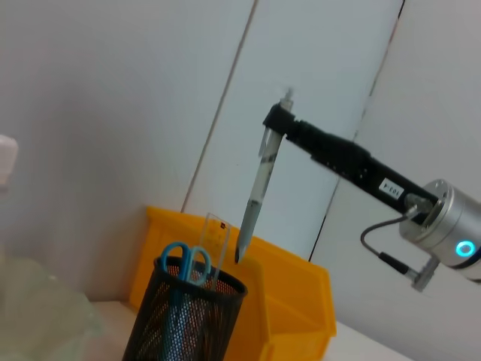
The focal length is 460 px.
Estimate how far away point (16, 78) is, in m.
0.406
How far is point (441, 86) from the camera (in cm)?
82.6
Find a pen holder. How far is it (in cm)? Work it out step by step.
Pixel: (184, 320)
Endpoints: (140, 305), (230, 335)
Apparent size = sqrt((230 - 140)^2 + (335 - 305)^2) = 95 px
True size: about 7.6 cm
Depth = focal length * true size / apparent size = 460 * 7.6 / 95 = 36.8 cm
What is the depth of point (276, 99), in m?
0.672
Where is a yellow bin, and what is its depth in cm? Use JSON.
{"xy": [297, 304], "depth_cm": 54.4}
